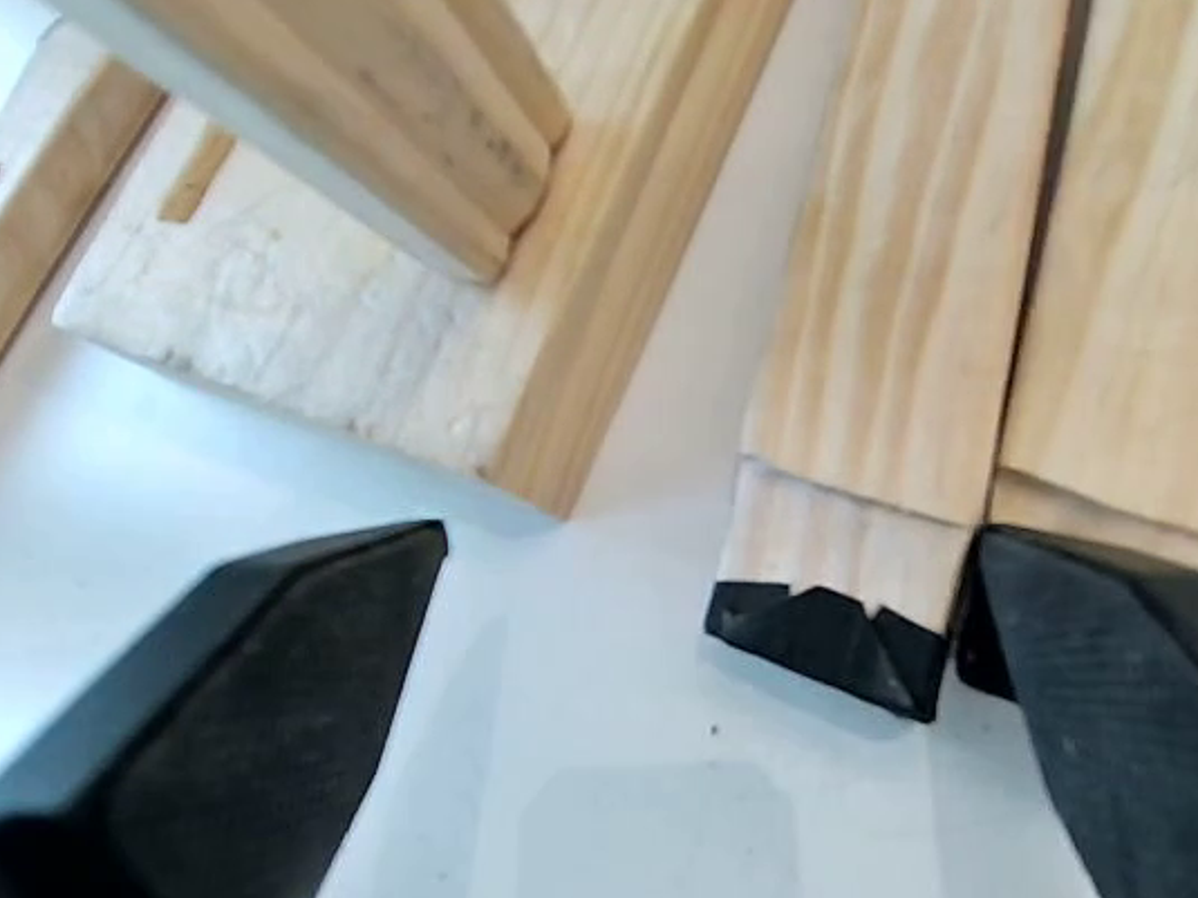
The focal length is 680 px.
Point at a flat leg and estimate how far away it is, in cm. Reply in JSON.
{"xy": [883, 469], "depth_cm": 10.2}
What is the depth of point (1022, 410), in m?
0.100
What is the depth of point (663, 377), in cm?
13.6
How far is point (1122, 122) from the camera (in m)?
0.103
